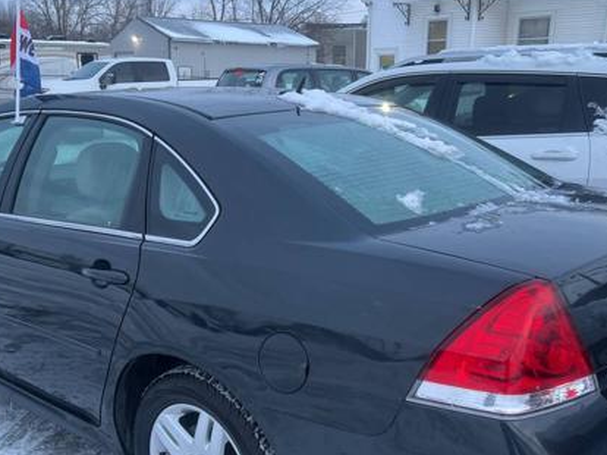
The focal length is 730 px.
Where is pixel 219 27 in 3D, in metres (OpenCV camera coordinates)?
(-4.82, -11.37, 42.24)

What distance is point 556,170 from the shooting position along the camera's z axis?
4.88 metres

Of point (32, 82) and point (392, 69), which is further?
point (392, 69)

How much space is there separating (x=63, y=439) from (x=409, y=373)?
2.09 meters

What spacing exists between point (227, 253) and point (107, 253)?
0.56 metres

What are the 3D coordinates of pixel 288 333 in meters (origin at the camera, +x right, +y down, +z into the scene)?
(-0.04, 0.30, 2.03)

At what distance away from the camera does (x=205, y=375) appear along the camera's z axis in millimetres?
2271

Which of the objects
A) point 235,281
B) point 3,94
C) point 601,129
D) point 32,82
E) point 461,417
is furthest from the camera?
point 3,94

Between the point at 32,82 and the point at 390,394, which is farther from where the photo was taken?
the point at 32,82

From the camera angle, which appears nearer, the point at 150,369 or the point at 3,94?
the point at 150,369

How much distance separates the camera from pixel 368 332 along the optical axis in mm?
1907

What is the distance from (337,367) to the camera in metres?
1.94

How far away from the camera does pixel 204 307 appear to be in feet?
7.30

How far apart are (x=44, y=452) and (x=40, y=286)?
86 centimetres

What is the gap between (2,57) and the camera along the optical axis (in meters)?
28.1

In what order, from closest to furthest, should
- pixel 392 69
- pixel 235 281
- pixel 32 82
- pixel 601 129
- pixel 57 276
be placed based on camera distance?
pixel 235 281 → pixel 57 276 → pixel 32 82 → pixel 601 129 → pixel 392 69

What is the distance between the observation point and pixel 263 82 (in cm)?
1267

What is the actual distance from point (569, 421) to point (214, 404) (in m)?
1.03

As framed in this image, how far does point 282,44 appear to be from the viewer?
41.8 m

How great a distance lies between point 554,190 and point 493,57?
9.24 feet

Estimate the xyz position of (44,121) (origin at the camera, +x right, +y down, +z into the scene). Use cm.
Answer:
(-110, -45, 313)

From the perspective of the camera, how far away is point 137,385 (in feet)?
8.49

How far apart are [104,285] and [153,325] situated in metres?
0.29
